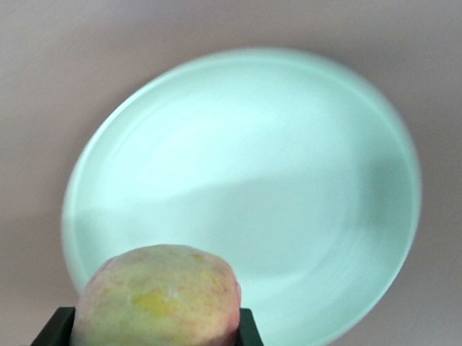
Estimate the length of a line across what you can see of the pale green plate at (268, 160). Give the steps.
Real size ≈ 21.4 cm
Edge pixels: (90, 140), (412, 237)
Apparent size = √((412 − 90)² + (237 − 140)²) = 336 px
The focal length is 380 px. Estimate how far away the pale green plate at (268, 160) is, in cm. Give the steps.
Depth = focal length × real size ÷ apparent size = 380 × 21.4 ÷ 336 = 24.2 cm
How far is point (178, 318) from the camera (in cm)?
12.7
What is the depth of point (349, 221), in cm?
25.8
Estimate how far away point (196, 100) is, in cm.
22.5
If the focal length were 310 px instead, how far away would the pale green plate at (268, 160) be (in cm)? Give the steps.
Depth = focal length × real size ÷ apparent size = 310 × 21.4 ÷ 336 = 19.7 cm
